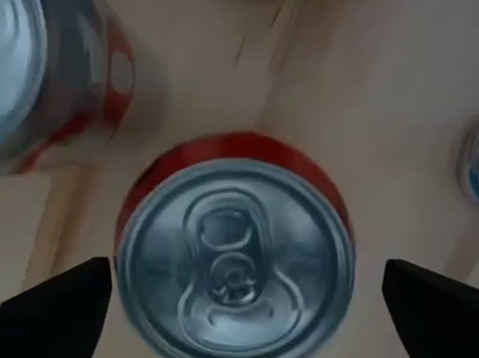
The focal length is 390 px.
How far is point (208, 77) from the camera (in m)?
0.199
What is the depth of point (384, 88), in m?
0.197
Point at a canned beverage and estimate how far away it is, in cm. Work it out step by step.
Position in the image: (234, 250)
Opposite edges: (117, 275), (352, 239)
Span in pixels = √((352 - 117)² + (275 - 239)²) = 238 px
Physical span ≈ 6.0 cm
Distance = focal length · physical span / span in pixels = 390 · 6.0 / 238 = 9.8 cm
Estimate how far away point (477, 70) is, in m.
0.193
